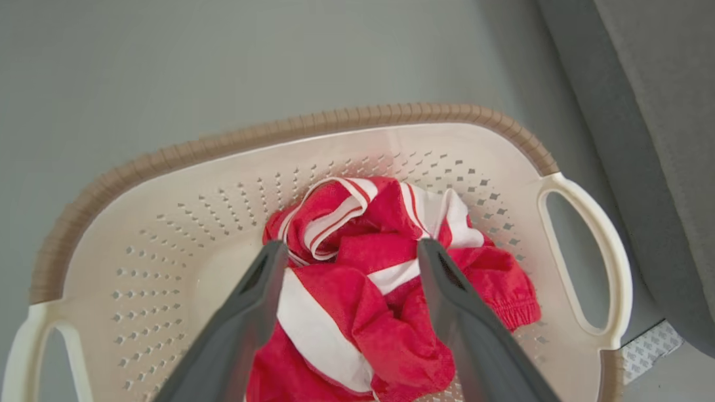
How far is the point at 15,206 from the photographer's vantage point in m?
0.244

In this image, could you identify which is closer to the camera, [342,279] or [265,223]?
[342,279]

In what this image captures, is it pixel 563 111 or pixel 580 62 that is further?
pixel 563 111

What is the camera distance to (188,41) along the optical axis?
316 millimetres

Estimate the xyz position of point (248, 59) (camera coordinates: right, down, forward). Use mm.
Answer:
(-113, -146, 331)

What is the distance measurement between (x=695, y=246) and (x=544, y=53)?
0.299 m

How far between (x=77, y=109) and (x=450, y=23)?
421mm

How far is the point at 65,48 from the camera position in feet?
0.921

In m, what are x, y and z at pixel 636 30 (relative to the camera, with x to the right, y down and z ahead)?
(0.247, -0.151, 0.287)

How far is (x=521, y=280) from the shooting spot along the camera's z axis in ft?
0.699

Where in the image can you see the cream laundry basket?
(332, 126)

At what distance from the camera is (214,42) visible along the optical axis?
0.324 meters

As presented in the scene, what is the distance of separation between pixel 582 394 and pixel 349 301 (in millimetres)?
149

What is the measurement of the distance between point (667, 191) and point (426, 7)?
0.329 meters

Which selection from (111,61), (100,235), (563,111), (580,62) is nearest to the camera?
(100,235)

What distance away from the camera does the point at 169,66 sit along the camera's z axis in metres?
0.306

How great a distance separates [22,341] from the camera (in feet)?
0.388

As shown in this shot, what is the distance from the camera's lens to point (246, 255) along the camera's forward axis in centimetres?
26.4
